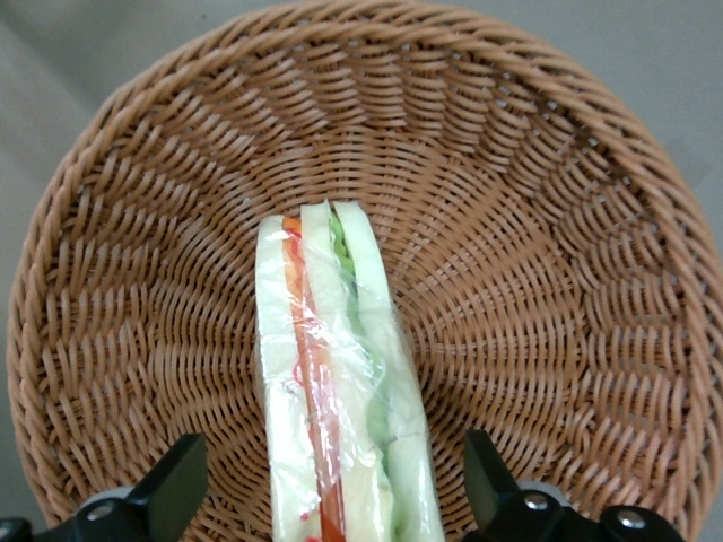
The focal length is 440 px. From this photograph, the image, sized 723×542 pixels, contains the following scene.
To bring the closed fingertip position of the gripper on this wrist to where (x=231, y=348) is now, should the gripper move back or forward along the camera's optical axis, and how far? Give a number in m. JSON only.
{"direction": "forward", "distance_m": 0.061}

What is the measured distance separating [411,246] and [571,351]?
0.09 m

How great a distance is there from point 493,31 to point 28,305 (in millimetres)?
218

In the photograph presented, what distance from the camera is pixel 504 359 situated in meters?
0.21

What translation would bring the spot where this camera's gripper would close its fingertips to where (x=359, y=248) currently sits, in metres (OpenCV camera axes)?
(0.010, -0.064, 0.012)

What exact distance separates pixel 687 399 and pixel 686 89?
15.0 centimetres

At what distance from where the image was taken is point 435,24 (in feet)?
0.55

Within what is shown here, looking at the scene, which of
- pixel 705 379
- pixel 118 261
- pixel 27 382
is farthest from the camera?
pixel 118 261

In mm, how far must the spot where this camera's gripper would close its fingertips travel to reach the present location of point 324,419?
32

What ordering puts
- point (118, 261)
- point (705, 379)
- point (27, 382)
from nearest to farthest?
1. point (705, 379)
2. point (27, 382)
3. point (118, 261)

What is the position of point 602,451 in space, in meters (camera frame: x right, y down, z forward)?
(0.106, 0.078, 0.195)

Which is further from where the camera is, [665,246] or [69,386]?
[69,386]

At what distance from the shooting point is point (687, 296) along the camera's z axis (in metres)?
0.17

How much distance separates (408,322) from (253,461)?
109mm

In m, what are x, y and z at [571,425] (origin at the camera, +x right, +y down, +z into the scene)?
(0.099, 0.071, 0.210)

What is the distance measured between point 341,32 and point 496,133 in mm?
77

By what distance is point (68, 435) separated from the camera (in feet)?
0.66

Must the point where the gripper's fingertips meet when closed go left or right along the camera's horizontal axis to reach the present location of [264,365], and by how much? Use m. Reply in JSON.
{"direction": "left", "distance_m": 0.021}

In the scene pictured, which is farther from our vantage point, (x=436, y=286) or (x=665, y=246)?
(x=436, y=286)

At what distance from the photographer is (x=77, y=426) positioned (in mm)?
200

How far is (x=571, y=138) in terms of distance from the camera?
0.17 m

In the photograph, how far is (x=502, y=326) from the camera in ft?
0.70

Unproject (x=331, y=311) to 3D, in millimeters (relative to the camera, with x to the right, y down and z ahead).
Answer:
(-12, 12, 154)

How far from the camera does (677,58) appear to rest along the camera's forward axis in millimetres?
213

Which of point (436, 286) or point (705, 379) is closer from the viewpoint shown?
point (705, 379)

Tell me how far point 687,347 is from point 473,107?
128 mm

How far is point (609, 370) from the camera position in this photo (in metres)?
0.20
